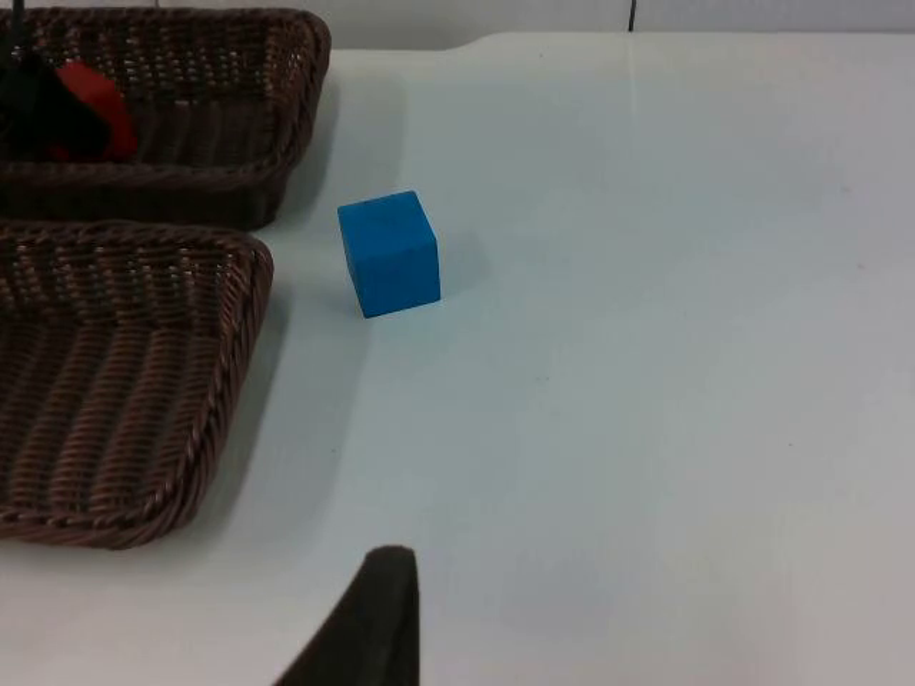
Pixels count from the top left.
- How wide is the blue cube at [389, 253] where the fingers would close on it?
1. 0.082m
2. 0.052m
- 2.
- dist the red cube at [99, 96] to the blue cube at [389, 253]?
1. 0.232m
2. 0.087m
3. 0.142m
4. 0.380m
- 1.
